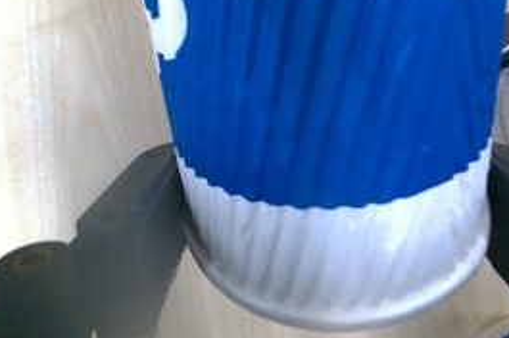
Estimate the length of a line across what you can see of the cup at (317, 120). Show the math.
Physical size ≈ 5.4 cm
Endpoints: (169, 120), (492, 120)
Apparent size = 492 - 169 = 323 px
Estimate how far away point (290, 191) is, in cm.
6.4
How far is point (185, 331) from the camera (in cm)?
18.7
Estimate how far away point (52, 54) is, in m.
0.187
